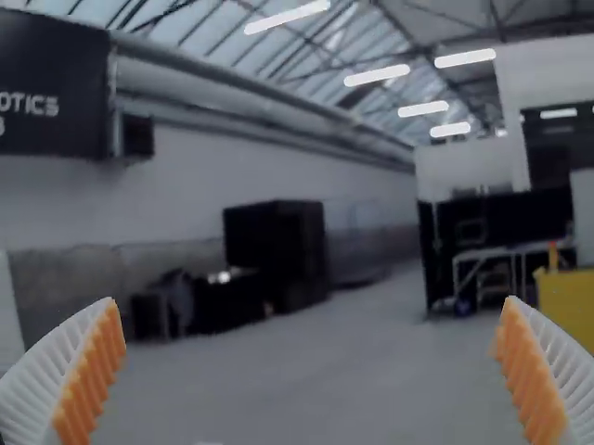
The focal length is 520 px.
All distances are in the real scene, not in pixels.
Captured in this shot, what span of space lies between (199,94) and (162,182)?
4.695 ft

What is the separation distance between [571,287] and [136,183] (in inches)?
208.35

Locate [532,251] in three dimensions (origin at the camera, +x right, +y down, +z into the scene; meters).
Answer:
(3.066, 0.245, 6.257)

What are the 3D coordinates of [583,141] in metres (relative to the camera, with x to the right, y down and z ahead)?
(4.153, -1.373, 6.411)

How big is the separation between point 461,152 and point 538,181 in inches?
58.07

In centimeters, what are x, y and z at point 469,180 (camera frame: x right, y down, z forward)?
(265.6, -85.8, 784.0)

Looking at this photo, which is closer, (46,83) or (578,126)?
(46,83)

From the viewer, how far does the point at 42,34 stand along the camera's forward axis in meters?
4.67

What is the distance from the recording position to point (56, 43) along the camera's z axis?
15.886ft

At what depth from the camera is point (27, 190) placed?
5056 mm

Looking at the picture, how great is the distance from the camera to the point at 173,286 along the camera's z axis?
650.8 cm

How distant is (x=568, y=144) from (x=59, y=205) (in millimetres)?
7006

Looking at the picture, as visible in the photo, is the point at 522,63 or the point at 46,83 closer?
the point at 46,83

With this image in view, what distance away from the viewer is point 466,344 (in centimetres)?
484.7

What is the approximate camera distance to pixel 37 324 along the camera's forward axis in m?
4.92

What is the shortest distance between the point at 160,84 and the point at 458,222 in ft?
14.92

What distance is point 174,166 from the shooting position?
6.87 meters

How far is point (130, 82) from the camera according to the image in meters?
6.17

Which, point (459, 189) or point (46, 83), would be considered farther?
point (459, 189)

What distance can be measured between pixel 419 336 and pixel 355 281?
4420mm

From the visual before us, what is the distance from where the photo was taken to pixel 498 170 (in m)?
7.56
